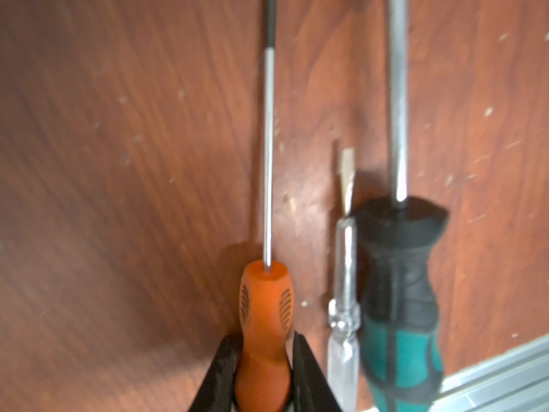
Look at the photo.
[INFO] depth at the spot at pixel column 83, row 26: 55 millimeters.
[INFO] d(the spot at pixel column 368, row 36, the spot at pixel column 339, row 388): 129 millimeters.
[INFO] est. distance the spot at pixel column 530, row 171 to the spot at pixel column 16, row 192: 185 millimeters.
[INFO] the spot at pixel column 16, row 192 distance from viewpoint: 63 millimeters.
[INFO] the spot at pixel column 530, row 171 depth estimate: 101 millimeters.
